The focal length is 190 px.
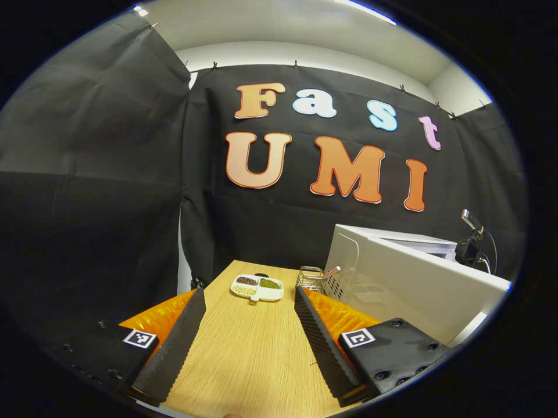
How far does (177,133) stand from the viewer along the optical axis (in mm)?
764

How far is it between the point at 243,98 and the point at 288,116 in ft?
0.932

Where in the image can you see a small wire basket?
(312, 278)

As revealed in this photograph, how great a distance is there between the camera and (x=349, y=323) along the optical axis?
0.294ft

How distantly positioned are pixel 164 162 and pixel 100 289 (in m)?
0.666

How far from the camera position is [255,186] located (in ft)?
2.774

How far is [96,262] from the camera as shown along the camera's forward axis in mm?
352

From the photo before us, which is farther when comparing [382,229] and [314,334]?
[382,229]

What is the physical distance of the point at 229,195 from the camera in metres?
0.862

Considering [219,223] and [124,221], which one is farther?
[219,223]

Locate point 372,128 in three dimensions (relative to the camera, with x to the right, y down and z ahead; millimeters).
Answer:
(507, -471, 802)

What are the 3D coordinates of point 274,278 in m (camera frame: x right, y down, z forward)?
(-0.008, 0.287, 0.636)

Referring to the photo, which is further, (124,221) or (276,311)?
(124,221)

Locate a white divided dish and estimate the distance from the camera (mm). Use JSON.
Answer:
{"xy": [257, 287], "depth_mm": 506}

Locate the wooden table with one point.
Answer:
(253,360)

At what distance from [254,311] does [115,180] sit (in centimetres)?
60.8

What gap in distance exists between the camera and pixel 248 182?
0.846m

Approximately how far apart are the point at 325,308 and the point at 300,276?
1.462 ft

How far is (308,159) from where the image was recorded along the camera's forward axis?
823 mm

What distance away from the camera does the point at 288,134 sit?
0.823 metres
